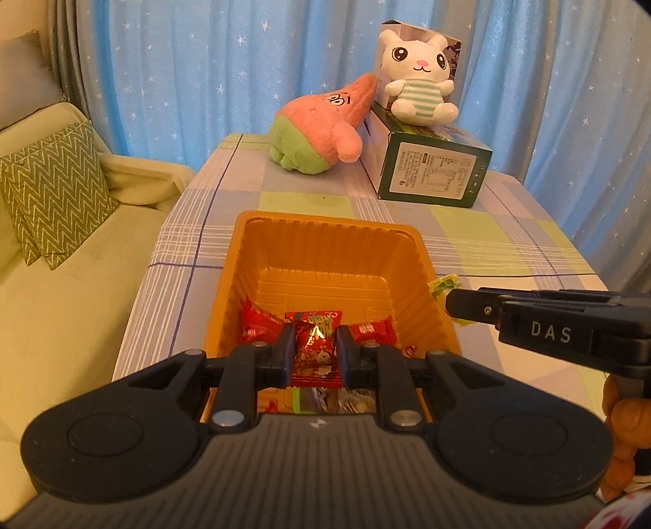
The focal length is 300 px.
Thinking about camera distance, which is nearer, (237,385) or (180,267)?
(237,385)

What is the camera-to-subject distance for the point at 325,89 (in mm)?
778

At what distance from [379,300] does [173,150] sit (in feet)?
3.401

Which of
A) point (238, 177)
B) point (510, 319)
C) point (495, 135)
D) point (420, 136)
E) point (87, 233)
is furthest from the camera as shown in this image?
point (87, 233)

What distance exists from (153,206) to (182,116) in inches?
13.40

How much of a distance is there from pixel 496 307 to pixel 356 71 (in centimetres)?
77.3

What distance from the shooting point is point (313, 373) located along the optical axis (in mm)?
134

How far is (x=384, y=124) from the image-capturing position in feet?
1.541

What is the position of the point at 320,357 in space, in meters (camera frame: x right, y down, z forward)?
(0.001, 0.047, 0.137)

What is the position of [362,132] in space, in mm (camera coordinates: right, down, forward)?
(96, -265, 605)

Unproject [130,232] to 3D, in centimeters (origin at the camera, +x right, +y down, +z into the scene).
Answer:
(-61.8, -8.2, 86.9)

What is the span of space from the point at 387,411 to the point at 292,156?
1.665 feet

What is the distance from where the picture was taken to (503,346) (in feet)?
1.044

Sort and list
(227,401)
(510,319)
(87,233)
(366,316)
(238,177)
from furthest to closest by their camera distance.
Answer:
(87,233)
(238,177)
(366,316)
(510,319)
(227,401)

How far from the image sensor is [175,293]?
12.73 inches

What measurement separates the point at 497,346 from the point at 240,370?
0.348 meters

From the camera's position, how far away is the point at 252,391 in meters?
0.071

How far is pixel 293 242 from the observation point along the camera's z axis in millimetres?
354

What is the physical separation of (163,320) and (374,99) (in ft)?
1.734

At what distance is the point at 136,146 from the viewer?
1027mm

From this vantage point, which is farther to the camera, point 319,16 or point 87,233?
point 87,233

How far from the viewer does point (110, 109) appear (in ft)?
2.959

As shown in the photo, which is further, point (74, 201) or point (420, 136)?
point (74, 201)
